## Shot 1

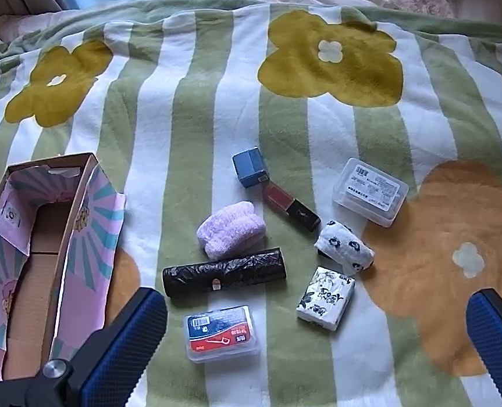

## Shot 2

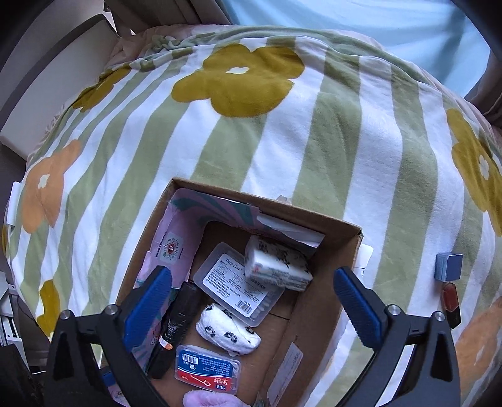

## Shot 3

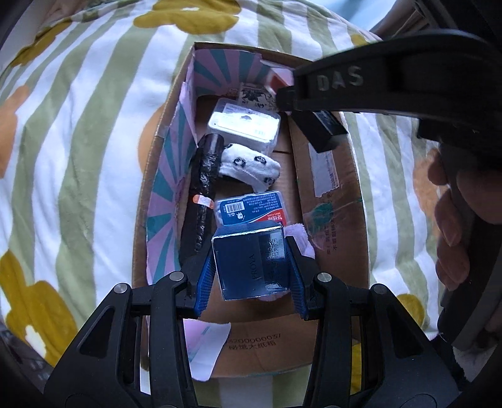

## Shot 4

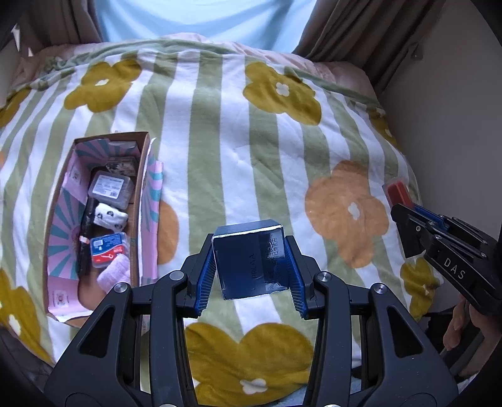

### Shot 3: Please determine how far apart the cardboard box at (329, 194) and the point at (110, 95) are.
Estimated: 13.1 in.

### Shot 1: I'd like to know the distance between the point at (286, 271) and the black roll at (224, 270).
Looks like 2.9 in.

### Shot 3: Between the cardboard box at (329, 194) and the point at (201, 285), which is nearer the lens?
It looks like the point at (201, 285) is nearer.

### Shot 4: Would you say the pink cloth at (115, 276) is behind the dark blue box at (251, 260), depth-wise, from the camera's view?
yes

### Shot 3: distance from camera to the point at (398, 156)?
13.1 in from the camera.

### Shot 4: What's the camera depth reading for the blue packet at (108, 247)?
The blue packet at (108, 247) sits about 10.6 in away.

